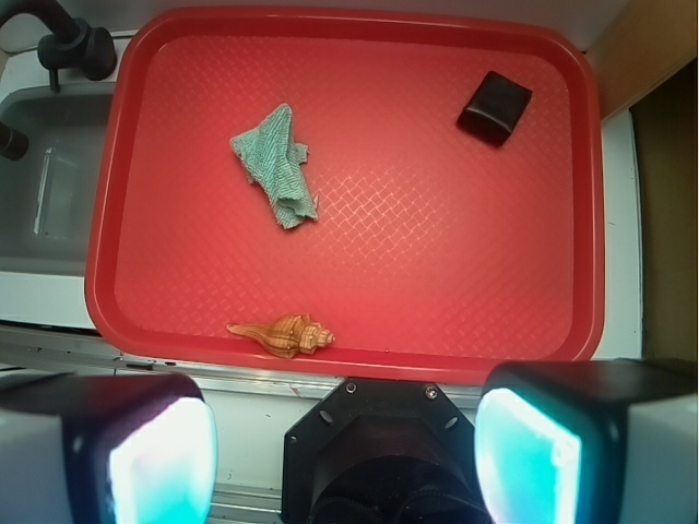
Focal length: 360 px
Q1. depth of the shell seen at x=285, y=334
A1. Looks like 27.3 centimeters.

Q2. Say whether the blue cloth seen at x=276, y=163 is located less than 11 centimeters from the camera that shot this.
A2. nope

Q3. What's the depth to the black block seen at x=494, y=107?
A3. Roughly 28.4 centimeters.

Q4. What distance separates the black block seen at x=494, y=107 from the blue cloth seen at x=276, y=163?
A4. roughly 18.1 centimeters

Q5. How far back from the lens is the spot at x=319, y=34?
A5. Approximately 30.7 centimeters.

Q6. Check whether the distance from the camera to the spot at x=230, y=99 is below 80 centimeters.
A6. yep

Q7. What distance separates the spot at x=517, y=92 from the camera?
A7. Looks like 28.8 centimeters.

